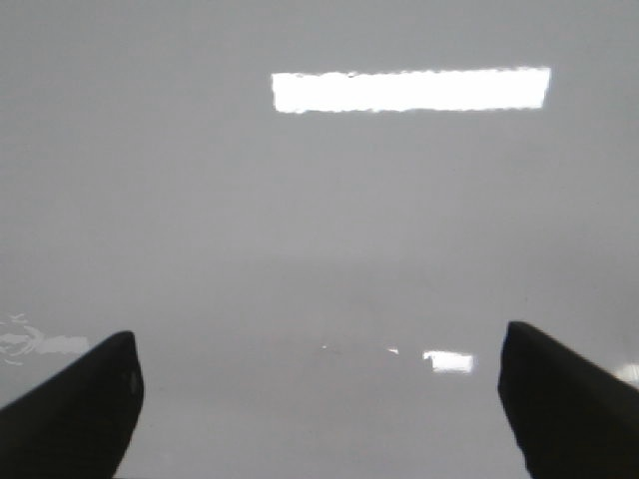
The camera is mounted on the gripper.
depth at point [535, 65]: 32.8 cm.
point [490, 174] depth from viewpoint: 32.2 cm.
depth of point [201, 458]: 31.4 cm.
